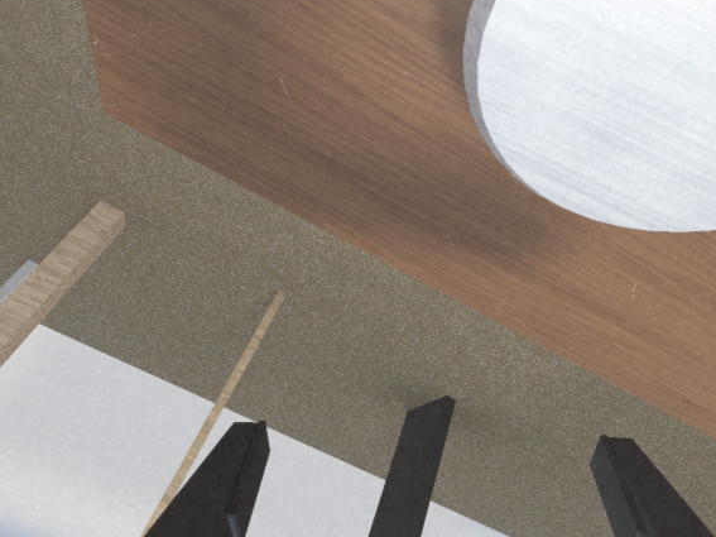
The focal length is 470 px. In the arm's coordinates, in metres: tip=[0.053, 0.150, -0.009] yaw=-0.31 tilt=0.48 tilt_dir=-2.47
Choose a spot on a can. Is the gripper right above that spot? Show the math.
Can: pixel (647, 72)
Spot straight below the gripper: (496, 203)
Gap right in the image: about 0.019 m
Gap up in the image: about 0.083 m
Image right, in the arm's axes = (cos(yaw), sin(yaw)) = (cos(-0.31), sin(-0.31)) = (0.952, -0.305)
Image up, in the arm's axes = (-sin(yaw), cos(yaw)) = (0.305, 0.952)
Move = gap right * image right + gap up * image up = 0.019 * (0.952, -0.305) + 0.083 * (0.305, 0.952) = (0.043, 0.073) m
Goal = tip + move = (0.053, 0.150) + (0.043, 0.073) = (0.096, 0.223) m
Length of the move = sqrt(0.043^2 + 0.073^2) = 0.085 m
Lined up (within 0.02 m)? 0.085 >= 0.02, so no
